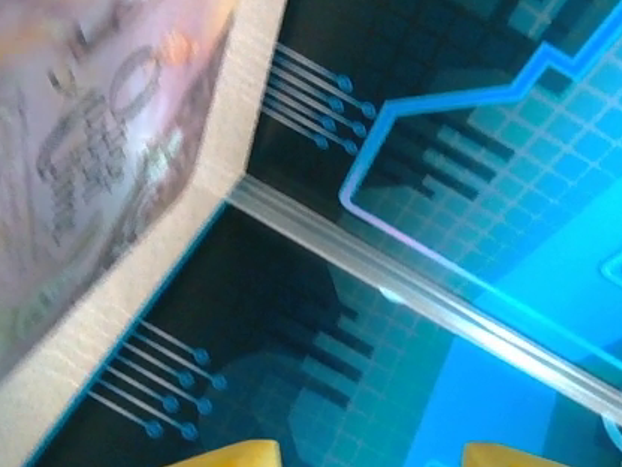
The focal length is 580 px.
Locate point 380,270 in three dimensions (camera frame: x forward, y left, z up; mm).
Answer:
(909, -110, -58)

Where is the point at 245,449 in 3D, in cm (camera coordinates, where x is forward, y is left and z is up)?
(8.4, 0.9, -3.1)

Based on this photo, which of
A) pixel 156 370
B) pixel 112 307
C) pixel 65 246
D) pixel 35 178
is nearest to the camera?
pixel 35 178

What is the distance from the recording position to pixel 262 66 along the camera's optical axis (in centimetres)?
66.5

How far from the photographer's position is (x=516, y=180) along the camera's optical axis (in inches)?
26.77

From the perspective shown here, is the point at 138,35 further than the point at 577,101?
No

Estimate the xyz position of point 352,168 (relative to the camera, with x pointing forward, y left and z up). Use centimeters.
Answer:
(80.0, -5.7, 8.8)

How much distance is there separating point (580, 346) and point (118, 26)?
34.04 inches

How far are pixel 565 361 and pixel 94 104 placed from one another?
35.14 inches

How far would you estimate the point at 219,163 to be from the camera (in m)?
0.72

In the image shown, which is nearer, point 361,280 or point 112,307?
point 112,307

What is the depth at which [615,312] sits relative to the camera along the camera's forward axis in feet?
2.52

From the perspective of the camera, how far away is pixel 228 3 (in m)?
0.24

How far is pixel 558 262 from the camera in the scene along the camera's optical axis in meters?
0.75

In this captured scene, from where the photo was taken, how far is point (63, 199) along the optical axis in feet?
0.66

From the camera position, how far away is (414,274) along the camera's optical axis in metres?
0.91

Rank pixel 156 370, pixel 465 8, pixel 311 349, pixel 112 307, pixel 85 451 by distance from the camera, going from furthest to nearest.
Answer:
pixel 311 349 → pixel 156 370 → pixel 85 451 → pixel 112 307 → pixel 465 8

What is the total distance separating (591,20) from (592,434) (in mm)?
653

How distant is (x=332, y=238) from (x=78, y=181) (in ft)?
2.35

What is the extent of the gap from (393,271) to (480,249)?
0.16 metres

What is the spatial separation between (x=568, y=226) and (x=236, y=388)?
48.1 cm

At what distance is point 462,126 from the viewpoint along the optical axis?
25.96 inches

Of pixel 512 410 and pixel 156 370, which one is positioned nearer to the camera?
pixel 156 370
